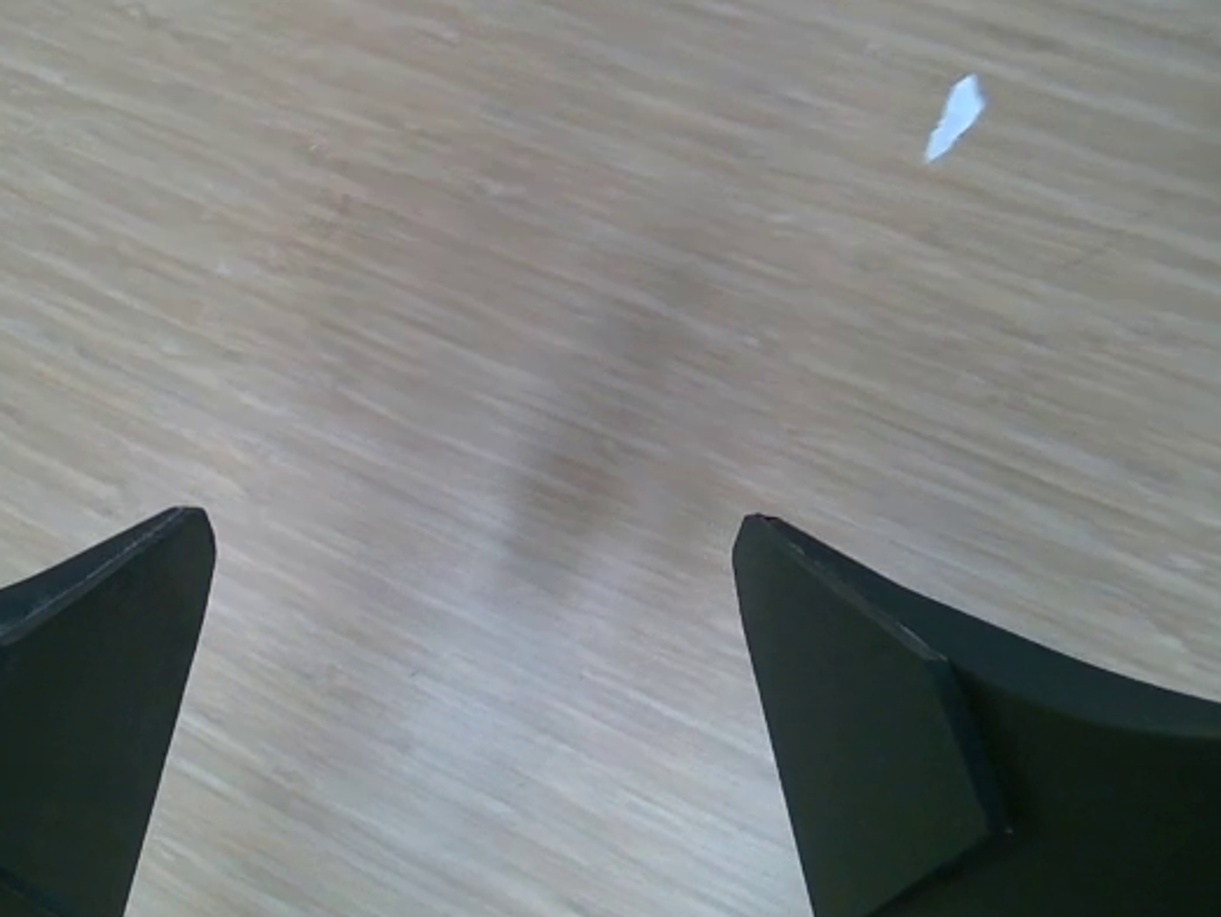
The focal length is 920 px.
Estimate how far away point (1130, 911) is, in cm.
6.2
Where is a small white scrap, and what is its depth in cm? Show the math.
Pixel: (964, 101)
Endpoints: (938, 157), (977, 80)
Size in the image = √((977 − 938)² + (157 − 80)²) = 86 px
Actual size ≈ 2.7 cm
Distance = focal length × actual size / size in the image = 920 × 2.7 / 86 = 28.9 cm
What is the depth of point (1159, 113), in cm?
27.7
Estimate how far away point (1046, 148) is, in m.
0.284
